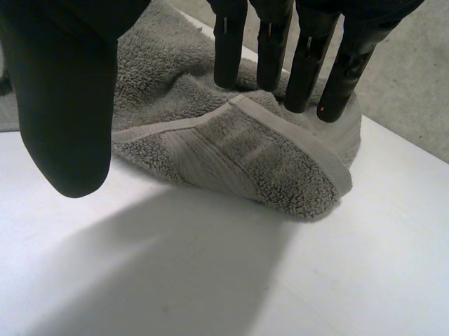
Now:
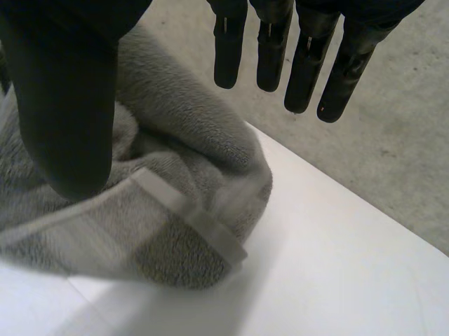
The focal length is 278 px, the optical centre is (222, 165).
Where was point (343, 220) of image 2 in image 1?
[422, 175]
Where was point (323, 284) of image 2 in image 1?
[422, 229]
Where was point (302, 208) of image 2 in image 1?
[380, 160]
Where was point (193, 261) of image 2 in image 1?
[305, 183]
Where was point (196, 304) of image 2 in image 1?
[308, 230]
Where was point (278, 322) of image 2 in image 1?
[390, 256]
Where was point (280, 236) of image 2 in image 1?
[367, 181]
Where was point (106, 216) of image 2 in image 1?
[213, 134]
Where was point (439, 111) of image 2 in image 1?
out of view
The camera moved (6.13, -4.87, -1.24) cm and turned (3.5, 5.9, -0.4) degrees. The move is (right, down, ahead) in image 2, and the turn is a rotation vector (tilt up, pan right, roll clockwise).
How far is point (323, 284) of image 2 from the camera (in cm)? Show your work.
In image 1: (422, 229)
Lens distortion: small
Corrected for the turn = (422, 229) rotated by (-3.5, -5.9, 0.4) degrees = (384, 244)
Parallax in x = 384 - 323 = 61 px
Pixels from centre = 384 - 222 = 162 px
Depth = (focal length · move right - pixels from centre · move ahead) / parallax = (278 · 6.13 - 162 · (-1.24)) / 61 = (1704.14 - (-200.88)) / 61 = 1905.02 / 61 = 31.2 cm
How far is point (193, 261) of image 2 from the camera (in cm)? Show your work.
In image 1: (305, 183)
Lens distortion: small
Corrected for the turn = (305, 183) rotated by (-3.5, -5.9, 0.4) degrees = (275, 200)
Parallax in x = 275 - 193 = 82 px
Pixels from centre = 275 - 222 = 53 px
Depth = (focal length · move right - pixels from centre · move ahead) / parallax = (278 · 6.13 - 53 · (-1.24)) / 82 = (1704.14 - (-65.72)) / 82 = 1769.86 / 82 = 21.6 cm
